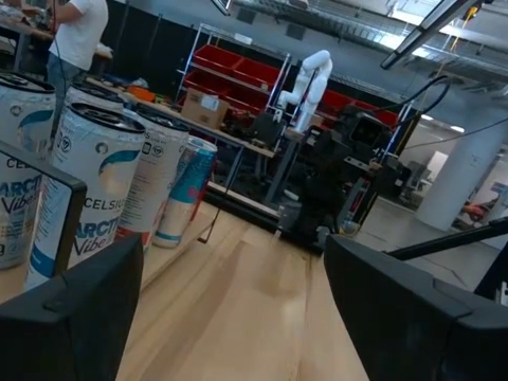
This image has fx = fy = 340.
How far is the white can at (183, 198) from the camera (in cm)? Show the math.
Actual span ≈ 13.7 cm
Edge pixels: (167, 247), (204, 141)
Span in pixels = sqrt((204 - 167)^2 + (247 - 141)^2) = 112 px
Distance = focal length * actual span / span in pixels = 340 * 13.7 / 112 = 41.6 cm
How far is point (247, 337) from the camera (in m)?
0.394
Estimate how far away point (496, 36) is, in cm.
368.9
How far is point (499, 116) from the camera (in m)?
4.285
